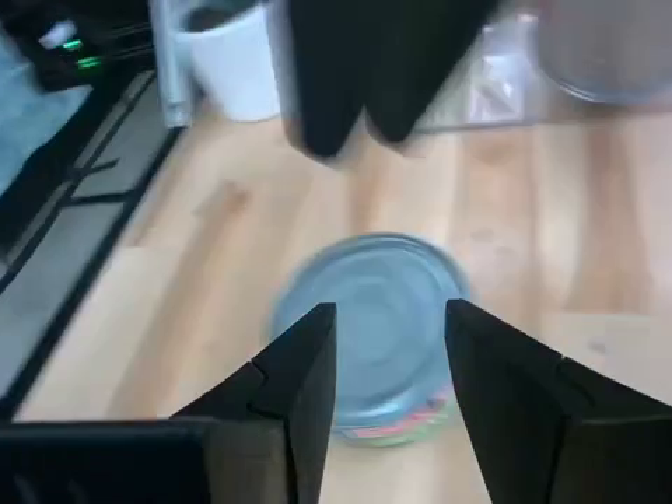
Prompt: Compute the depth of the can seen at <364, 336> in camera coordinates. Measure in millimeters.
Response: I'd say 180 mm.

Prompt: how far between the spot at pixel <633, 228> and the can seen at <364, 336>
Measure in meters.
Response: It's about 0.131 m.

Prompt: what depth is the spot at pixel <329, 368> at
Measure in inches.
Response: Roughly 3.6 in from the viewpoint.

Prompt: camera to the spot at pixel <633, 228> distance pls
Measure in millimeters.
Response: I'd say 199 mm.

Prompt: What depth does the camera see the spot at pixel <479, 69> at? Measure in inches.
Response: 10.8 in or so.

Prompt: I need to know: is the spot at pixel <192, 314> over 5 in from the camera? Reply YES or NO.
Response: YES

